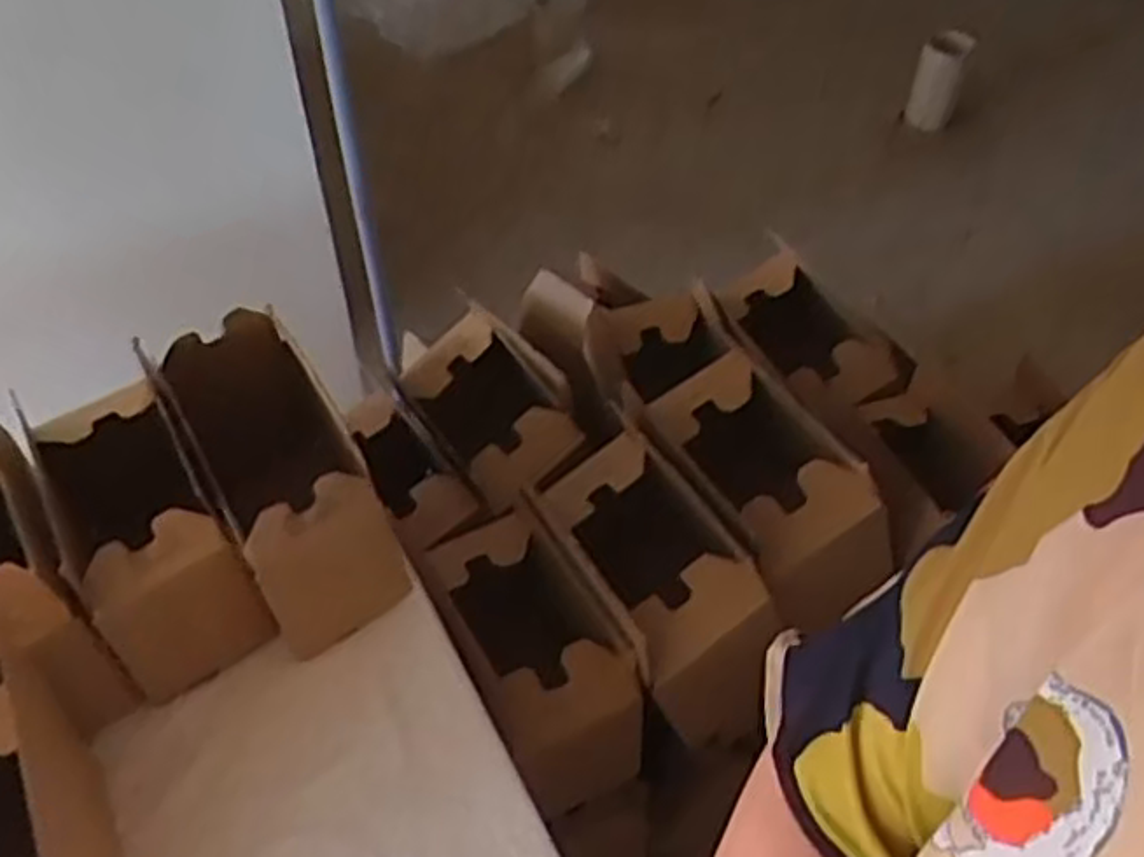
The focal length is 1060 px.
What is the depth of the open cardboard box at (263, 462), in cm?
81.0
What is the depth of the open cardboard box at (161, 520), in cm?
79.9
